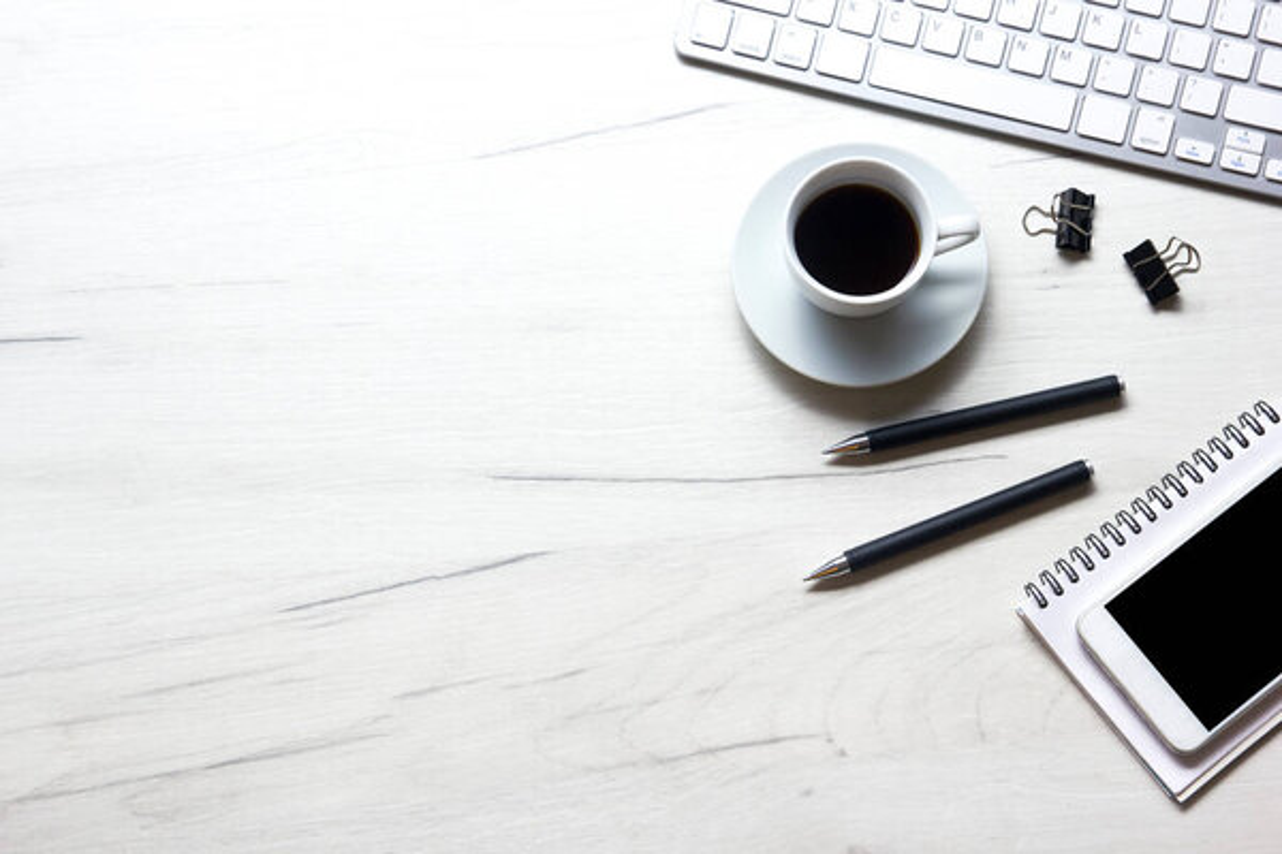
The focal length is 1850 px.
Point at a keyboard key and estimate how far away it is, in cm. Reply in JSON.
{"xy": [973, 88], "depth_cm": 86.9}
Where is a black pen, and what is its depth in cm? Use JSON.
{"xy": [979, 417], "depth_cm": 86.4}
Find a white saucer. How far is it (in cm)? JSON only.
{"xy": [855, 336], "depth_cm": 86.2}
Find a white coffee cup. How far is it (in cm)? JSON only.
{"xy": [915, 206], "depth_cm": 82.9}
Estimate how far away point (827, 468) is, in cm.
87.2
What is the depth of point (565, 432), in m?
0.876
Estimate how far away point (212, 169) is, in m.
0.893
